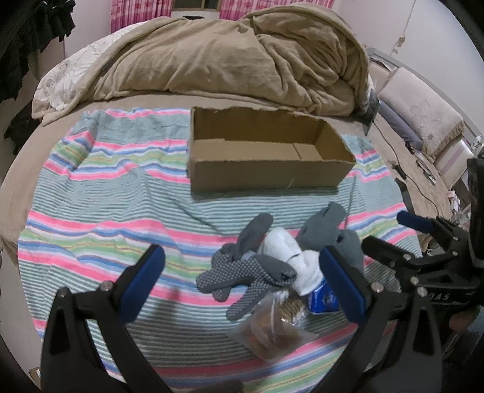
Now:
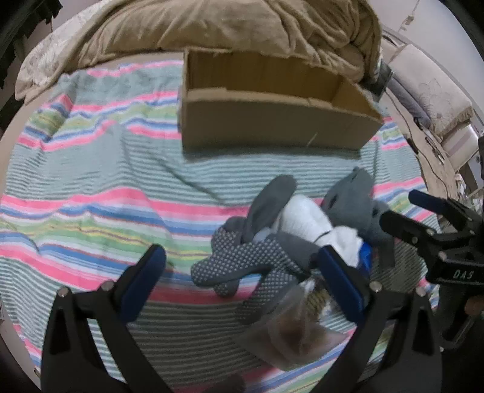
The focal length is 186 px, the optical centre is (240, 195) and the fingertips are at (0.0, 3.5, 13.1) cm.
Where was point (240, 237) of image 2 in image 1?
[232, 257]
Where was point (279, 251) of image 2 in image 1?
[258, 266]
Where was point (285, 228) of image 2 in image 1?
[265, 251]
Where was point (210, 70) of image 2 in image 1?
[211, 124]
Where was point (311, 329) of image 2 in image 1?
[286, 327]
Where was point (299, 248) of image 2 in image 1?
[273, 265]
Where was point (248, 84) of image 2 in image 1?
[242, 134]
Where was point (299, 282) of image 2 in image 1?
[275, 290]
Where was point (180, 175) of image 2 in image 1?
[189, 212]
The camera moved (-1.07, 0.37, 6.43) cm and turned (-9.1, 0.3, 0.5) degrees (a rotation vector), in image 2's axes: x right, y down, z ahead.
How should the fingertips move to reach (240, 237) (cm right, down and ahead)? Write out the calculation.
Same point in image 1: (232, 257)
Lens distortion: too large to triangulate
Depth ≈ 14.3 cm
Right of the camera = (x − centre x) × depth ÷ focal length = (240 − 240) × 14.3 ÷ 186 = 0.0 cm
Down from the camera = (y − centre y) × depth ÷ focal length = (237 − 195) × 14.3 ÷ 186 = 3.2 cm
Offset = (right, down, depth) − fingertips = (0.0, 3.2, 14.3) − (0.0, 3.5, 13.1) = (0.0, -0.3, 1.2) cm
Would the fingertips close on that exact spot? maybe
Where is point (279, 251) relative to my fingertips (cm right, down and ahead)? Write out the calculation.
Same point in image 1: (258, 266)
Lens distortion: small
Without the rotation = (258, 266) rotated by (9.1, -0.3, -0.5) degrees = (257, 234)
Disparity in x = 257 − 279 = -22 px
Pixels from centre = 257 − 240 = 17 px
Depth = (focal length × move right − pixels from centre × move ahead) ÷ disparity = (186 × (-1.07) − 17 × 6.43) ÷ (-22) = (-199.02 − 109.31) ÷ (-22) = -308.33 ÷ (-22) = 14.0 cm
Right of the camera ≈ 3.1 cm
Down from the camera ≈ 4.4 cm
Offset = (right, down, depth) − fingertips = (3.1, 4.4, 14.0) − (0.0, 3.5, 13.1) = (3.1, 0.9, 0.9) cm
Would the fingertips close on that exact spot? maybe
